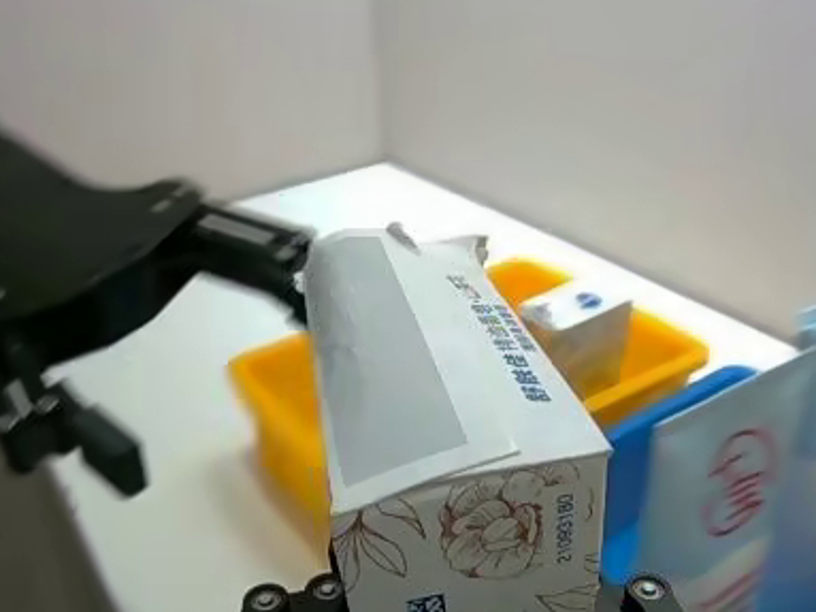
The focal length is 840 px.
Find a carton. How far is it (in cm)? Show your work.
Location: (465, 453)
Edges: (328, 475), (608, 448)
Span in pixels = sqrt((608 - 328)^2 + (475 - 448)^2) = 281 px
Real span ≈ 4.0 cm
Distance = focal length * real span / span in pixels = 840 * 4.0 / 281 = 12.0 cm
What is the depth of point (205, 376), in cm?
65.9
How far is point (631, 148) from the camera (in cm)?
70.1
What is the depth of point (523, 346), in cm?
14.0
